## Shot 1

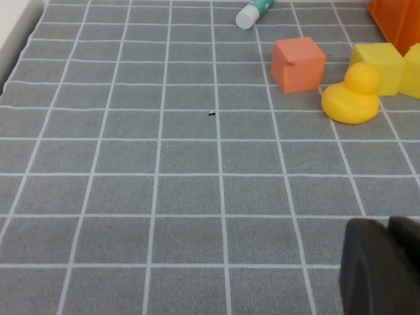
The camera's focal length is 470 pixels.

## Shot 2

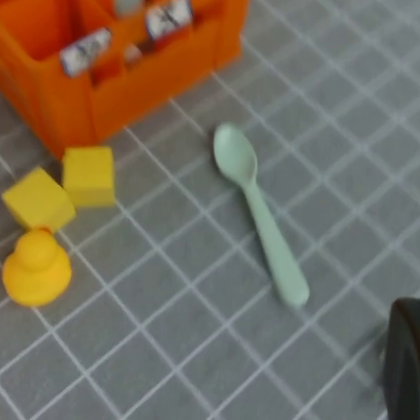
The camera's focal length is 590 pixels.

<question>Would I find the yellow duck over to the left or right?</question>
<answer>left</answer>
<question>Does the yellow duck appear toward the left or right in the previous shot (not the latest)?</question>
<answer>right</answer>
